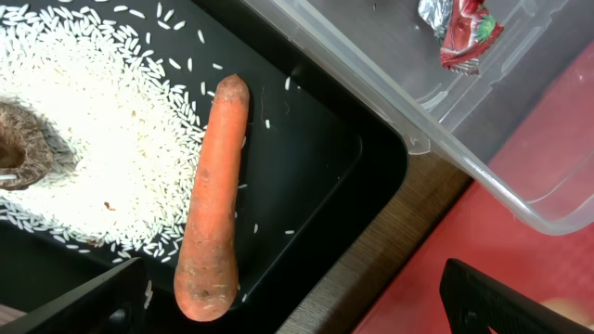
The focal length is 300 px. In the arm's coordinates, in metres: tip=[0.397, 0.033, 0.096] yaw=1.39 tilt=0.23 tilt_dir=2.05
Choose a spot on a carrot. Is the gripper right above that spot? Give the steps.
Carrot: at (205, 282)
Going straight down, the gripper lands at: (267, 170)
Error right in the picture ~ -0.039 m
Error up in the picture ~ -0.054 m
Picture right, in the arm's axes = (cos(yaw), sin(yaw)) = (cos(1.39), sin(1.39)) = (0.180, 0.984)
Picture up, in the arm's axes = (-sin(yaw), cos(yaw)) = (-0.984, 0.180)
Move = error right * picture right + error up * picture up = -0.039 * (0.180, 0.984) + (-0.054) * (-0.984, 0.180) = (0.046, -0.048) m
Target = tip + move = (0.397, 0.033) + (0.046, -0.048) = (0.443, -0.015) m
Length of the move = sqrt(0.046**2 + (-0.048)**2) = 0.066 m
Lined up (within 0.02 m)? 0.066 >= 0.02, so no
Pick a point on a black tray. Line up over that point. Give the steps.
Black tray: at (325, 162)
Going straight down, the gripper lands at: (267, 170)
Error right in the picture ~ 0.037 m
Error up in the picture ~ 0.004 m
Picture right, in the arm's axes = (cos(yaw), sin(yaw)) = (cos(1.39), sin(1.39)) = (0.180, 0.984)
Picture up, in the arm's axes = (-sin(yaw), cos(yaw)) = (-0.984, 0.180)
Move = error right * picture right + error up * picture up = 0.037 * (0.180, 0.984) + 0.004 * (-0.984, 0.180) = (0.003, 0.037) m
Target = tip + move = (0.397, 0.033) + (0.003, 0.037) = (0.400, 0.070) m
Length of the move = sqrt(0.003**2 + 0.037**2) = 0.037 m
Lined up to begin with (within 0.02 m)? 0.037 >= 0.02, so no
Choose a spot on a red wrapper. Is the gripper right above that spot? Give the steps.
Red wrapper: at (473, 32)
Going straight down, the gripper lands at: (267, 170)
Error right in the picture ~ 0.107 m
Error up in the picture ~ 0.082 m
Picture right, in the arm's axes = (cos(yaw), sin(yaw)) = (cos(1.39), sin(1.39)) = (0.180, 0.984)
Picture up, in the arm's axes = (-sin(yaw), cos(yaw)) = (-0.984, 0.180)
Move = error right * picture right + error up * picture up = 0.107 * (0.180, 0.984) + 0.082 * (-0.984, 0.180) = (-0.061, 0.120) m
Target = tip + move = (0.397, 0.033) + (-0.061, 0.120) = (0.336, 0.153) m
Length of the move = sqrt((-0.061)**2 + 0.120**2) = 0.135 m
Lined up (within 0.02 m)? 0.135 >= 0.02, so no
